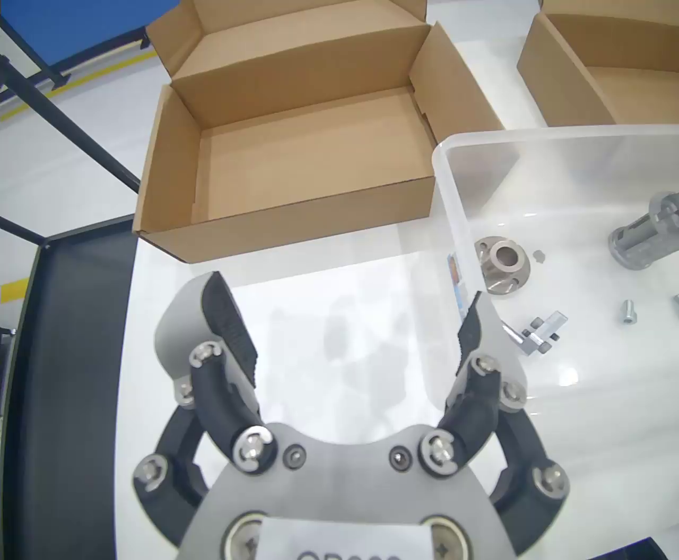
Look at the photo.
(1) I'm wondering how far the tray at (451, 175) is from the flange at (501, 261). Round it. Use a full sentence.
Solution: In the real scene, the flange at (501, 261) and the tray at (451, 175) are separated by 11 cm, point to point.
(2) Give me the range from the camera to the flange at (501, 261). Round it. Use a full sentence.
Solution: The camera is separated from the flange at (501, 261) by 23 cm.
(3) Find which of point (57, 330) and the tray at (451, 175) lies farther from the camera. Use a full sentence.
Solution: Of point (57, 330) and the tray at (451, 175), the camera is farther from point (57, 330).
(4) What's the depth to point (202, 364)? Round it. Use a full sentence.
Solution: The camera sees point (202, 364) at a depth of 8 cm.
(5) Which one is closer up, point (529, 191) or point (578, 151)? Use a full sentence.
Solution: Between point (529, 191) and point (578, 151), the one that comes first in depth is point (578, 151).
